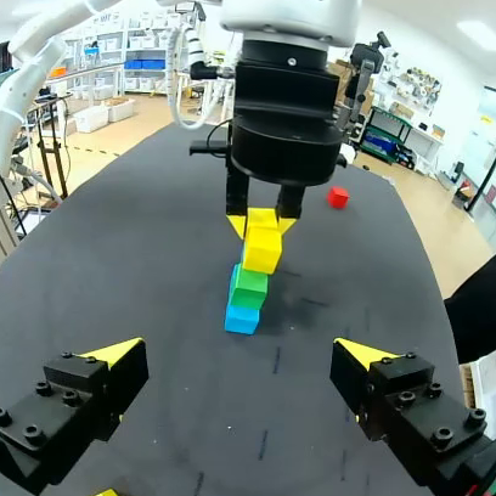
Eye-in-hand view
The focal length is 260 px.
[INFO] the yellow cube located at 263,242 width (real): 32 millimetres
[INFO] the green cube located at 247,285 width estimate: 32 millimetres
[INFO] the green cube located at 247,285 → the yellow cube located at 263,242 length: 41 millimetres
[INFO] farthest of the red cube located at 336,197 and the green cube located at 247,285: The red cube
